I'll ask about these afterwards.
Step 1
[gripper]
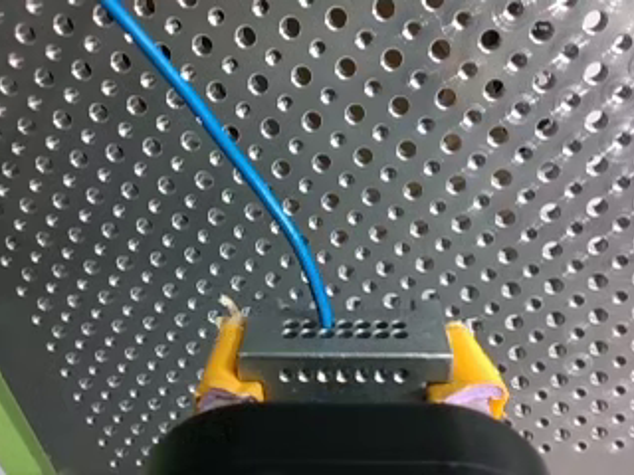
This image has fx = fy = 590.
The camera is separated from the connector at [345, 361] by 0.122 m.
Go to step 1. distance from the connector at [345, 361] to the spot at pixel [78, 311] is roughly 0.270 m
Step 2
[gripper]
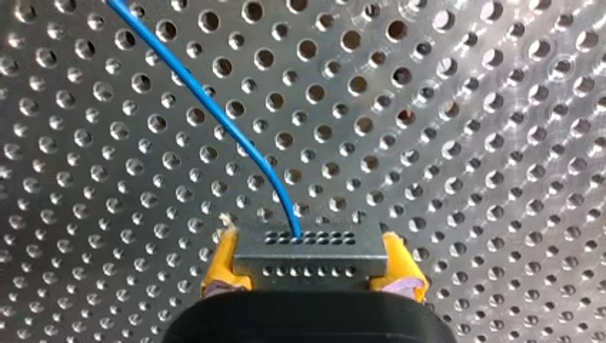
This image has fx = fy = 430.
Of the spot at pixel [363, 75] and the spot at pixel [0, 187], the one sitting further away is the spot at pixel [0, 187].
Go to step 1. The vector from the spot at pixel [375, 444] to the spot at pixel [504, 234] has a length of 0.215 m.
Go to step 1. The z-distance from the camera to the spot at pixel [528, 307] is 0.298 m.
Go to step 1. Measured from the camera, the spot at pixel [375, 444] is 0.084 m away.
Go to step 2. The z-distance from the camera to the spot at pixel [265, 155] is 0.219 m.
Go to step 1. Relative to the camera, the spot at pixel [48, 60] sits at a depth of 0.280 m.
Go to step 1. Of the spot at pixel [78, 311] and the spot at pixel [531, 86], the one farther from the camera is the spot at pixel [78, 311].
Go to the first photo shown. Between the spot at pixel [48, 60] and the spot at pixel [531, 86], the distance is 0.215 m.
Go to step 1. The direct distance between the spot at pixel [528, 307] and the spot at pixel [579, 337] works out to 0.032 m.
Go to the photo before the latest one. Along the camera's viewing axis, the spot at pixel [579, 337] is 0.301 m out.
